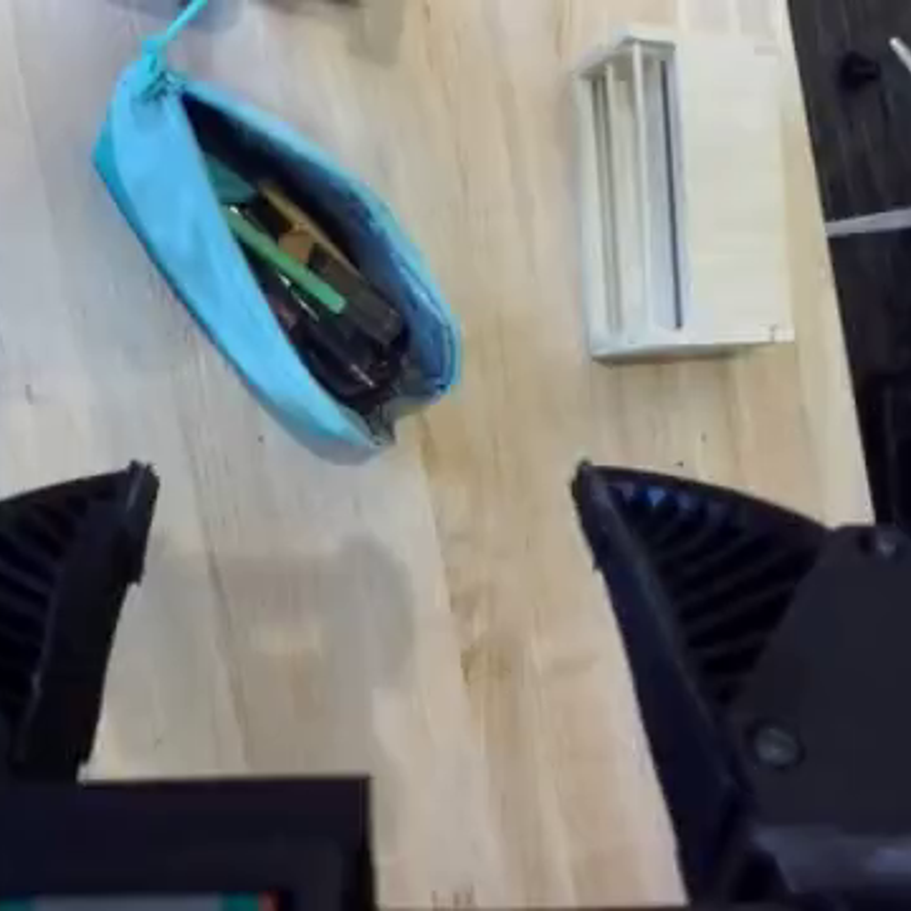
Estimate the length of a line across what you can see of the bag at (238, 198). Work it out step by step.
True size ≈ 22.6 cm
Opposite edges: (132, 65), (408, 411)
Apparent size = √((408 − 132)² + (411 − 65)²) = 443 px
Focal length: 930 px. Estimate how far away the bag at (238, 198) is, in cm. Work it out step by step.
Depth = focal length × true size / apparent size = 930 × 22.6 / 443 = 47.4 cm
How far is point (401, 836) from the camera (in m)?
0.547
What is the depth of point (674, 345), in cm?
53.4
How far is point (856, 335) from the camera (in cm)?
167.5
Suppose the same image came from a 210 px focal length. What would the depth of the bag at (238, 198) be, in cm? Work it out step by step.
Depth = focal length × true size / apparent size = 210 × 22.6 / 443 = 10.7 cm
